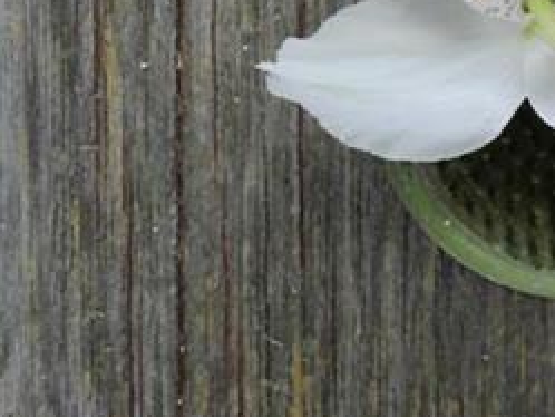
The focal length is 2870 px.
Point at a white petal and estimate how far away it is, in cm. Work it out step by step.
Pixel: (406, 74)
Opposite edges: (266, 72), (522, 79)
Size in pixels = √((522 - 266)² + (79 - 72)²) = 256 px
Physical size ≈ 3.6 cm
Distance = focal length × physical size / size in pixels = 2870 × 3.6 / 256 = 40.4 cm
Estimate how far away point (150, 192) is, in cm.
43.0
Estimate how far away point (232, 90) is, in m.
0.431
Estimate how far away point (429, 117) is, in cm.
39.7
